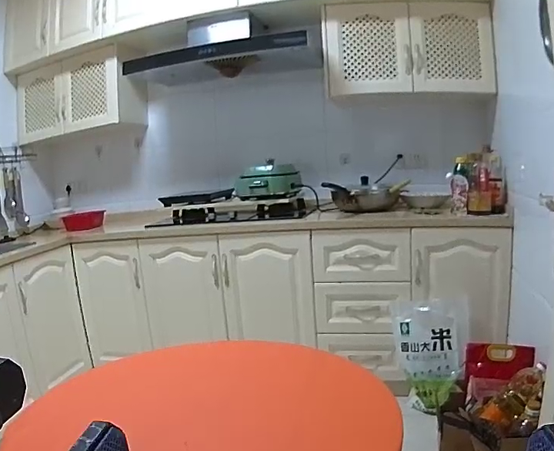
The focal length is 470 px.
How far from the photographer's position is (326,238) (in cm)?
188.0

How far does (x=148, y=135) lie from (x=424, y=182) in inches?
59.71

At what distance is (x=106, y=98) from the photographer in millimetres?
2316

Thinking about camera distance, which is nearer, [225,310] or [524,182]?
[524,182]

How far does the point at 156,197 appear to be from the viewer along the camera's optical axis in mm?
2624

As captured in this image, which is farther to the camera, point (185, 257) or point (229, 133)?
point (229, 133)

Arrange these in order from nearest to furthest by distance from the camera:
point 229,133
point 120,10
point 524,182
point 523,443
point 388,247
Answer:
point 523,443
point 524,182
point 388,247
point 120,10
point 229,133

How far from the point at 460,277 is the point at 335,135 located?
97.7cm

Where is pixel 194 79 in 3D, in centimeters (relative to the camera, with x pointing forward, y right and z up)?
(240.1, -44.2, 77.5)

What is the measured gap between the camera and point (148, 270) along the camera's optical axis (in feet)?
6.91

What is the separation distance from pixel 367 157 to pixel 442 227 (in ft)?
2.25

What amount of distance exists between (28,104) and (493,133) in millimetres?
2484

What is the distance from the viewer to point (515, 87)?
1.53 meters

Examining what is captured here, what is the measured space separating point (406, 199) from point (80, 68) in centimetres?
182.7

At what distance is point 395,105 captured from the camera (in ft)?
7.35

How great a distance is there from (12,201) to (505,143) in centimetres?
252.1

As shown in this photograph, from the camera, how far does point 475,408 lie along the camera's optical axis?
1.25m

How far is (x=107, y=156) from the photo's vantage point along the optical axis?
8.794 ft

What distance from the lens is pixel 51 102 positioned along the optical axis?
2.40m

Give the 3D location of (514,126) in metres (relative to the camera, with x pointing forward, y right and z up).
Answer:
(1.607, 0.879, 0.397)

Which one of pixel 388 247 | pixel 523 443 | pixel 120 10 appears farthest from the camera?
pixel 120 10

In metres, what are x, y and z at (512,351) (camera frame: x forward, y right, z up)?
(1.366, 0.766, -0.394)

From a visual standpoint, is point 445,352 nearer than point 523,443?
No
